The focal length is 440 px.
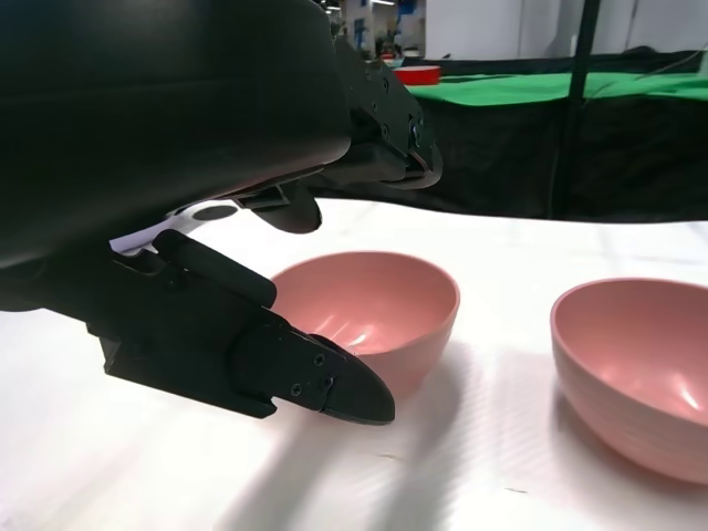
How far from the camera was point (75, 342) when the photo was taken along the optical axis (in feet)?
1.09

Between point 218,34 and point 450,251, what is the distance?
1.308ft

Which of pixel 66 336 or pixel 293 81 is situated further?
pixel 66 336

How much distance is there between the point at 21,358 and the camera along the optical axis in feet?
1.03

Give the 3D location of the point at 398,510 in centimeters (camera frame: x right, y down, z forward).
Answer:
(1.7, 11.0, 19.6)

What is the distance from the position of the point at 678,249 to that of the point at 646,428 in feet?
1.07

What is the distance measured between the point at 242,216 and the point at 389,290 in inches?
13.12

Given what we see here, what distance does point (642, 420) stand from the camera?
17.2 cm

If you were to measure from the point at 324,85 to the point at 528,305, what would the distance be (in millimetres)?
305

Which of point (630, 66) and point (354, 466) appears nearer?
point (354, 466)

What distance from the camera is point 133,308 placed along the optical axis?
0.286 feet

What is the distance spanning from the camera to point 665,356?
252mm

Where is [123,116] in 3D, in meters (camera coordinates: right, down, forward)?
(-0.031, -0.020, 0.058)

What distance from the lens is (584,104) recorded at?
717mm

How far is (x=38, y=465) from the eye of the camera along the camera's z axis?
0.753ft

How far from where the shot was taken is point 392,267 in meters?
0.31

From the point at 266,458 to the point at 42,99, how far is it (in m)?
0.21

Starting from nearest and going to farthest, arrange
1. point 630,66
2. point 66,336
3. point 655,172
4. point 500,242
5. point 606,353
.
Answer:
point 606,353
point 66,336
point 500,242
point 655,172
point 630,66

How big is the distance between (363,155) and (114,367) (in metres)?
0.08

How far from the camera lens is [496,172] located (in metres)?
0.80

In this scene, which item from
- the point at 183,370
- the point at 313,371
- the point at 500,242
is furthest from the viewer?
the point at 500,242

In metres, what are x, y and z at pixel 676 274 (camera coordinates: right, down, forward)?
(0.274, 0.008, 0.376)
